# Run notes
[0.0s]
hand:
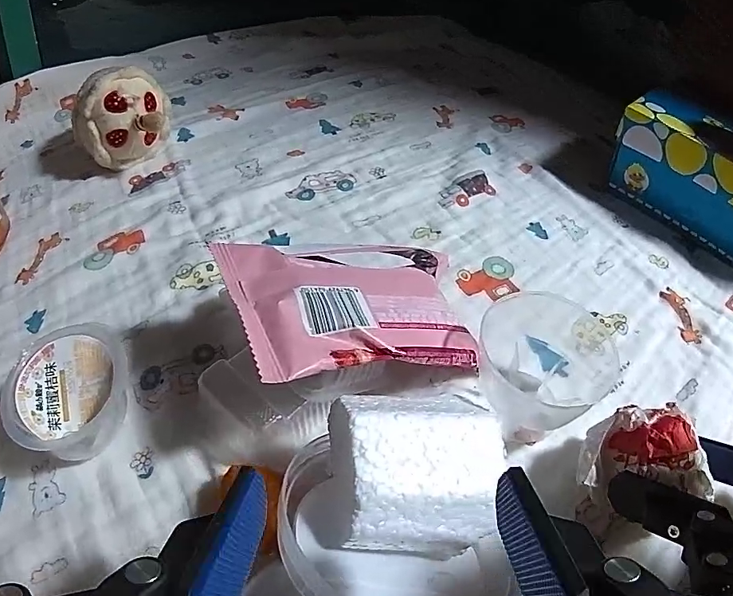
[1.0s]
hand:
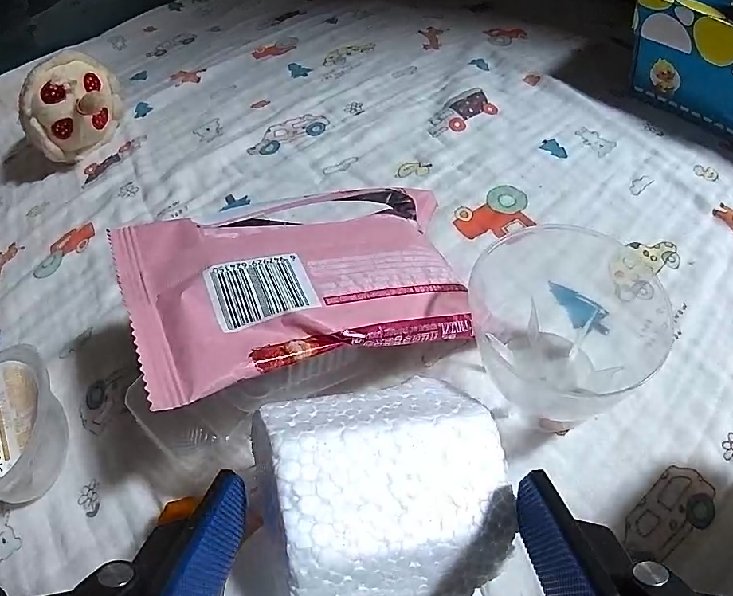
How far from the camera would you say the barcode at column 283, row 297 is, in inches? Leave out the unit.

5.6

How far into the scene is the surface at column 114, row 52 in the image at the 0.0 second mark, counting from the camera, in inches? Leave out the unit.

19.3

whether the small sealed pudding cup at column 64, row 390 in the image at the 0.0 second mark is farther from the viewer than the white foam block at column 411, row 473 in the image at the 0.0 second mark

yes

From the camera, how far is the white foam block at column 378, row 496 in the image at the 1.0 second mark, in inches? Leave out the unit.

4.1

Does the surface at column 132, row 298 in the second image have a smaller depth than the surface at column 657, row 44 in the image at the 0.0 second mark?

yes

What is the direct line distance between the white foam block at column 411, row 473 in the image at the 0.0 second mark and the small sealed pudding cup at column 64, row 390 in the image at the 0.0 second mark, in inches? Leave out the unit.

6.5

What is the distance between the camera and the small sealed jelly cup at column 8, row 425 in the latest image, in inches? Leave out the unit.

6.3

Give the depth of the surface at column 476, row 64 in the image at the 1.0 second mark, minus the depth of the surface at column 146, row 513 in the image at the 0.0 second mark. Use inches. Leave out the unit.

5.8

